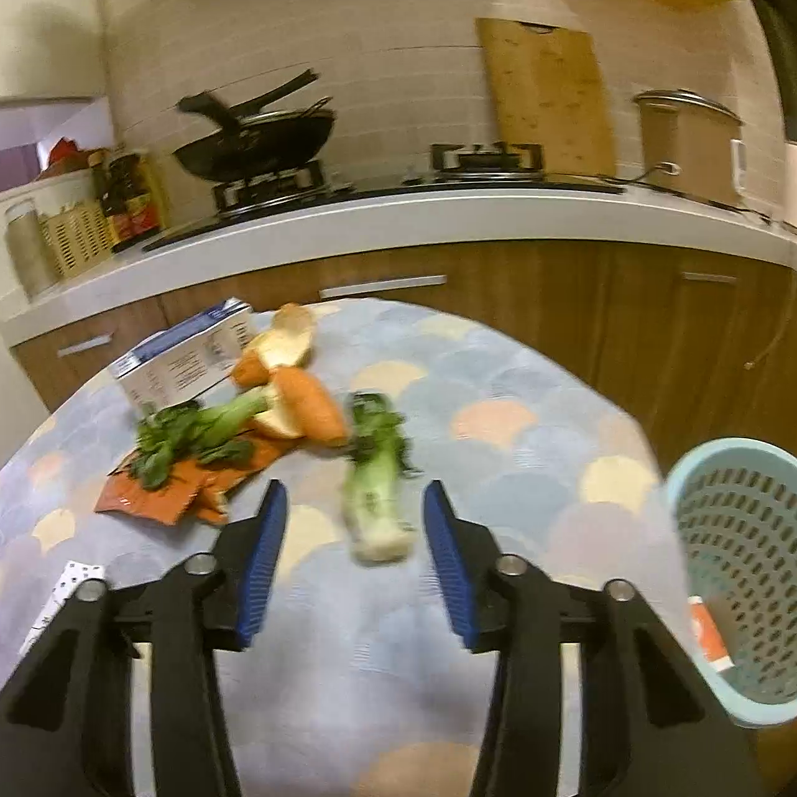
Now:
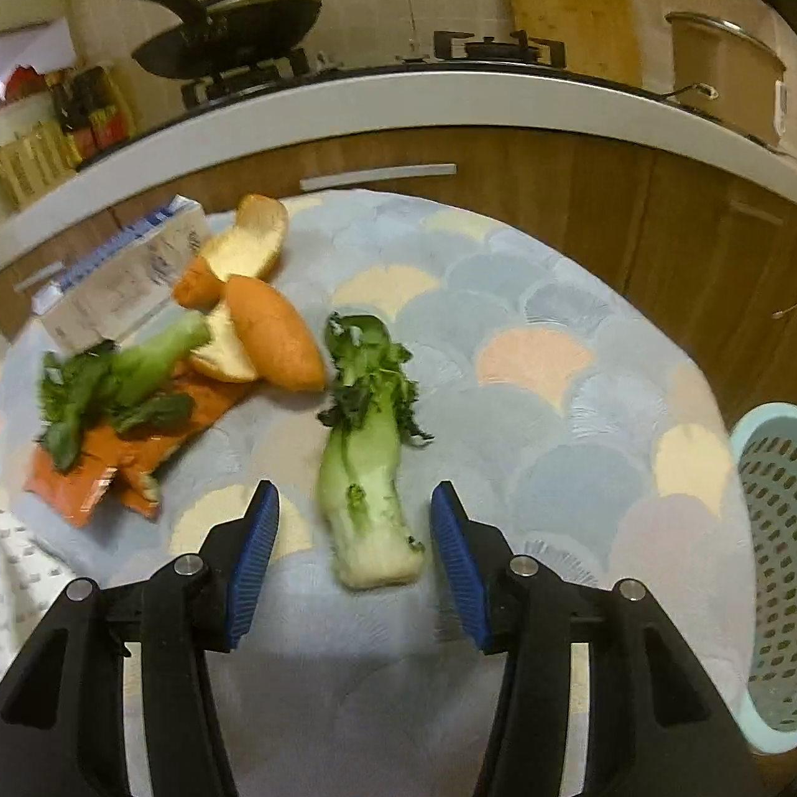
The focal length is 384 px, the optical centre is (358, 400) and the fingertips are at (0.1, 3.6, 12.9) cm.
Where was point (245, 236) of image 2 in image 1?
[283, 335]
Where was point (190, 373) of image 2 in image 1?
[252, 431]
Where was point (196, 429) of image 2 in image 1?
[255, 469]
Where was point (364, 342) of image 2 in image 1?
[375, 410]
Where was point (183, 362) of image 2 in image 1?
[249, 422]
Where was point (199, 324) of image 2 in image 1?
[259, 397]
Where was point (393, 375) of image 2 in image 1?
[395, 430]
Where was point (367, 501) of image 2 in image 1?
[376, 500]
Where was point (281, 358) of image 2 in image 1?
[319, 422]
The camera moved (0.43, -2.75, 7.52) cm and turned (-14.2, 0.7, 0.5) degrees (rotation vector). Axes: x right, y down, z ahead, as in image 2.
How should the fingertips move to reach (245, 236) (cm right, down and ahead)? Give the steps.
Same point in image 1: (283, 335)
Lens distortion: too large to triangulate
Estimated depth ≈ 24.0 cm
Right of the camera ≈ -7.8 cm
Down from the camera ≈ -11.3 cm
Offset = (right, down, depth) - fingertips = (-7.8, -11.3, 24.0) - (0.1, 3.6, 12.9) = (-7.9, -14.9, 11.1) cm
If I closed now, would that point be between the fingertips? no
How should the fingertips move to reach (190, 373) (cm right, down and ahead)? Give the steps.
Same point in image 1: (252, 431)
Lens distortion: too large to triangulate
Estimated depth ≈ 16.2 cm
Right of the camera ≈ -7.6 cm
Down from the camera ≈ -1.2 cm
Offset = (right, down, depth) - fingertips = (-7.6, -1.2, 16.2) - (0.1, 3.6, 12.9) = (-7.7, -4.8, 3.3) cm
If I closed now, would that point be between the fingertips? no
